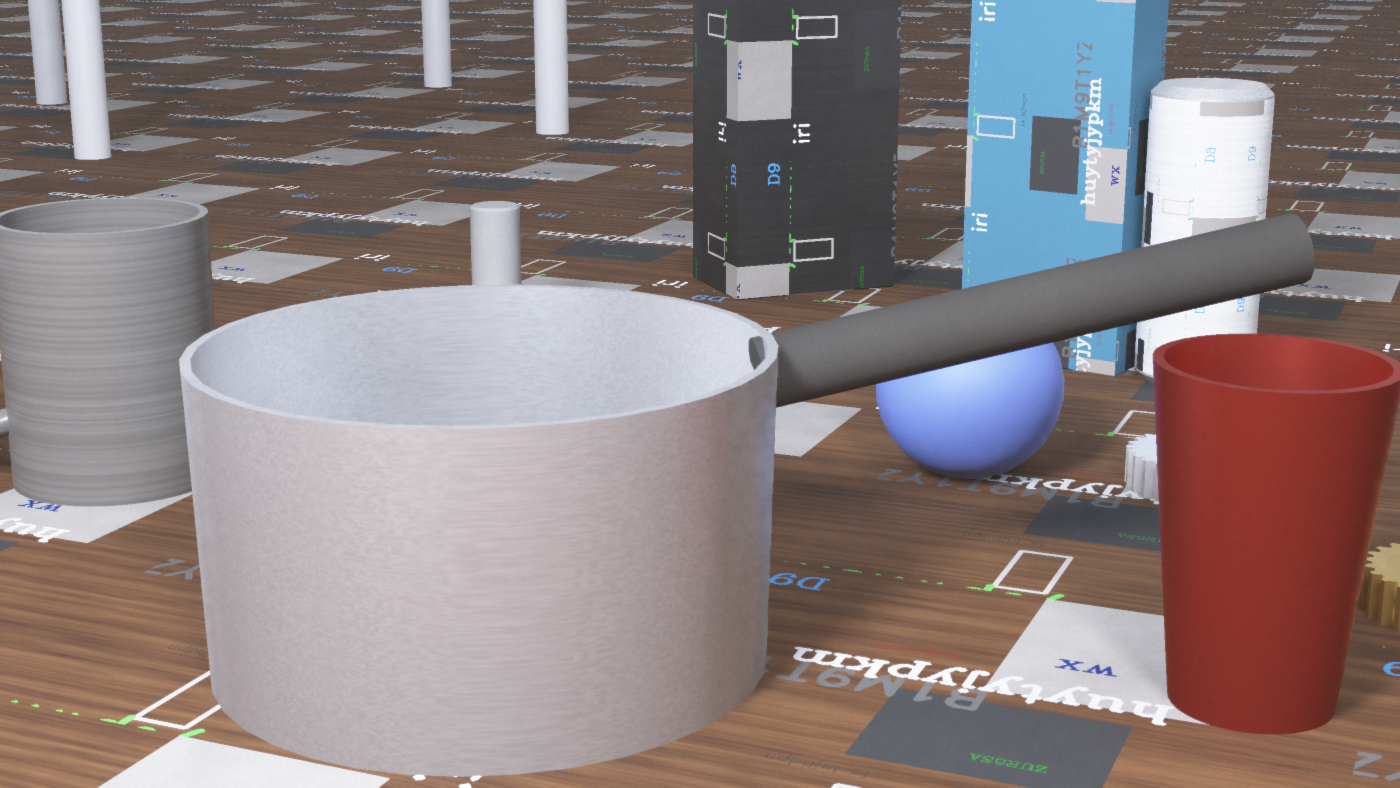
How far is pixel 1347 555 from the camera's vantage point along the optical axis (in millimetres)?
529

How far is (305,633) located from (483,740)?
0.05 meters

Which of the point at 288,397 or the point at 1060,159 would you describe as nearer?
the point at 288,397

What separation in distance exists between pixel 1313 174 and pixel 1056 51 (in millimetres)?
663

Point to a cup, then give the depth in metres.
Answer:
(1266, 519), 0.521 metres

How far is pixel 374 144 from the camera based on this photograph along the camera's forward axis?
1.64 metres

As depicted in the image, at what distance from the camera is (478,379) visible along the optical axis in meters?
0.66

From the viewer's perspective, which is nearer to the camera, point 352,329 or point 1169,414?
point 1169,414

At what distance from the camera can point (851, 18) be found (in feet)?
3.45

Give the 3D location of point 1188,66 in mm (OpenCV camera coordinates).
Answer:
(548, -367, 2233)

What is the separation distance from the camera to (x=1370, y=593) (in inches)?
24.55

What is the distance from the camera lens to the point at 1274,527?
522mm

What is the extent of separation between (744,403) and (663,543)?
0.04 m

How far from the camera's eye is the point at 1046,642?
0.61m

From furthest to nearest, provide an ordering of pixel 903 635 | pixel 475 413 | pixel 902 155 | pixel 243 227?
pixel 902 155 > pixel 243 227 > pixel 475 413 > pixel 903 635

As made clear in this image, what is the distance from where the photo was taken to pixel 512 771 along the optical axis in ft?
1.70

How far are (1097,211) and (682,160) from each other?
68.9 centimetres

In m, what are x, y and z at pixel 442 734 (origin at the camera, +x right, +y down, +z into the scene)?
(-0.067, 0.088, 0.515)
